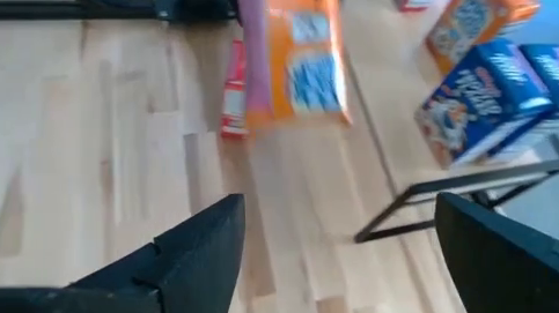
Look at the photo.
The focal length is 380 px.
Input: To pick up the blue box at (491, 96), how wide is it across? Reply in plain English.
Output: To grasp the blue box at (491, 96), the gripper must open about 3.2 in.
